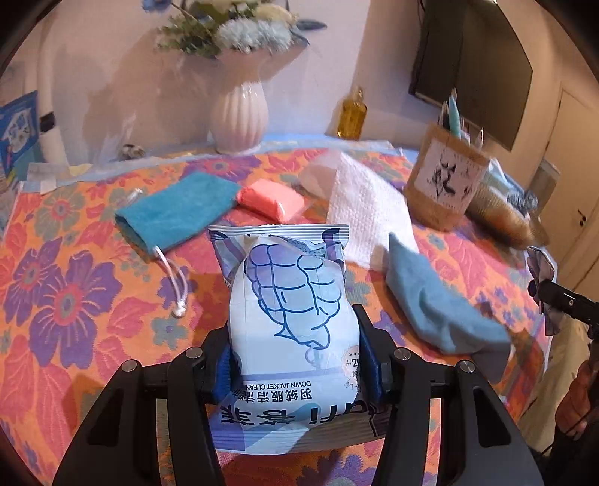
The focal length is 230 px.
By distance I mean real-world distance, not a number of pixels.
The distance of the spot at pixel column 480, row 229 from the spot at pixel column 268, row 413 is about 39 centimeters.
Comparing the spot at pixel column 480, row 229 with the spot at pixel column 446, row 400, the object at greater depth is the spot at pixel column 480, row 229.
From the lens, the spot at pixel column 383, row 296 is about 17 centimeters away.
